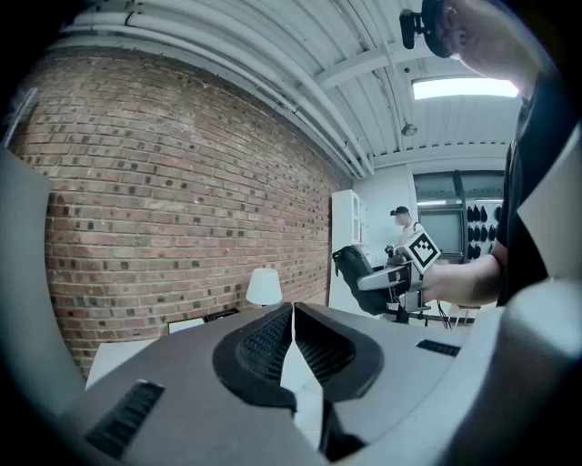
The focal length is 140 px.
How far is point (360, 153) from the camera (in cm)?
168.6
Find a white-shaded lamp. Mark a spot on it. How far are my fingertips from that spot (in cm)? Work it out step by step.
Where the fingertips would meet: at (300, 296), depth ≈ 11.0 cm
White-shaded lamp: at (264, 291), depth ≈ 72.6 cm
Ahead = object depth - fingertip depth = 72.6 - 11.0 = 61.6 cm
Right of the fingertips ≈ -15.5 cm
Down from the fingertips ≈ 27.4 cm
Straight-line distance = √(ahead² + right² + down²) = √(61.6² + (-15.5)² + 27.4²) = 69.2 cm
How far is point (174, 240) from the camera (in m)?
0.584
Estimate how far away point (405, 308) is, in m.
0.215
